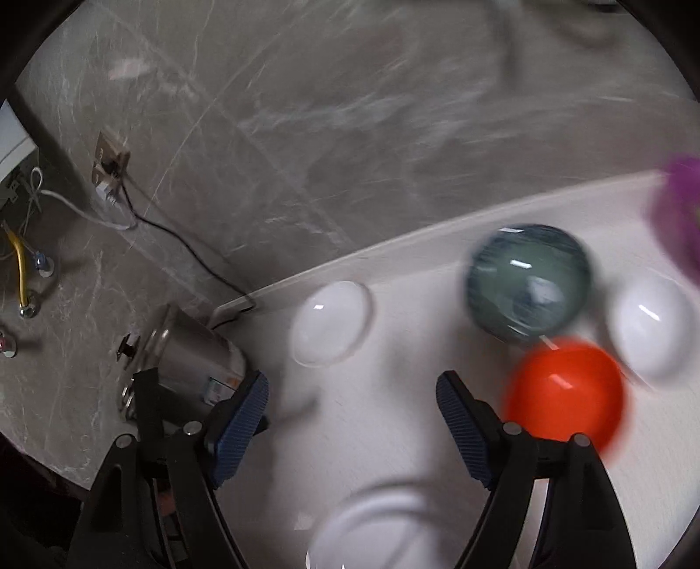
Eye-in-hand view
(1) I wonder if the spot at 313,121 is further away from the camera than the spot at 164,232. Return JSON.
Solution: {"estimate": false}
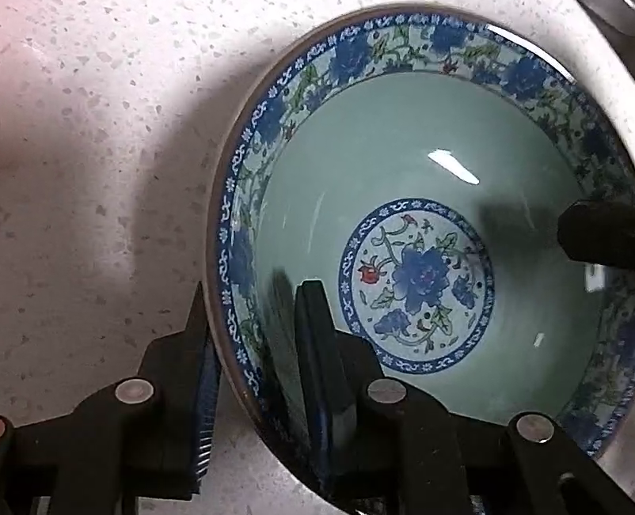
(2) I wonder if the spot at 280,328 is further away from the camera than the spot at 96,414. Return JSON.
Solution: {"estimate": true}
